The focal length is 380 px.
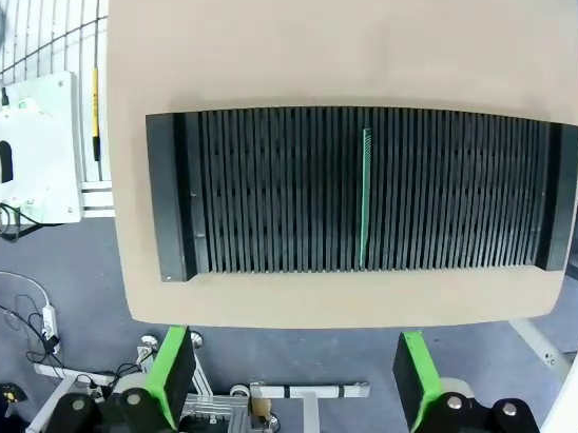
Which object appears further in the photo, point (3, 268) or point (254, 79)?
point (3, 268)

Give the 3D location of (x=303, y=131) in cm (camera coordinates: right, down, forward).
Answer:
(1.4, -8.6, 37.5)

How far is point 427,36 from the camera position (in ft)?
1.21

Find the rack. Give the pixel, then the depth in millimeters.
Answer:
[269, 191], 390 millimeters

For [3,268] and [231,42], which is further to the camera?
[3,268]

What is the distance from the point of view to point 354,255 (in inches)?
16.07

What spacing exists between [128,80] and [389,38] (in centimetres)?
29.4

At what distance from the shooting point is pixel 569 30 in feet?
1.15

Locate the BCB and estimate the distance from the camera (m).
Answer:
[365, 195], 0.375 m

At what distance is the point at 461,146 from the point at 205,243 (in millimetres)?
298

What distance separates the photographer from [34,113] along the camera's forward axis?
0.49 metres

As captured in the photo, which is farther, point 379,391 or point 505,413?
point 379,391

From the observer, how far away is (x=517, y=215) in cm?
39.0

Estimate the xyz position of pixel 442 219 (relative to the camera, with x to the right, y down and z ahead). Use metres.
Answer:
(0.170, 0.003, 0.395)

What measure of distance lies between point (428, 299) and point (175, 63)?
1.334 ft

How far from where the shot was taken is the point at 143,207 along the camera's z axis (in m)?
0.42

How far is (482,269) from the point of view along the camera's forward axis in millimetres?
429

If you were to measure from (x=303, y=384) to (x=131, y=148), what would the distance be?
1.42m

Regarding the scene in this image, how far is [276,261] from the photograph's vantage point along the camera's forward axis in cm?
40.9
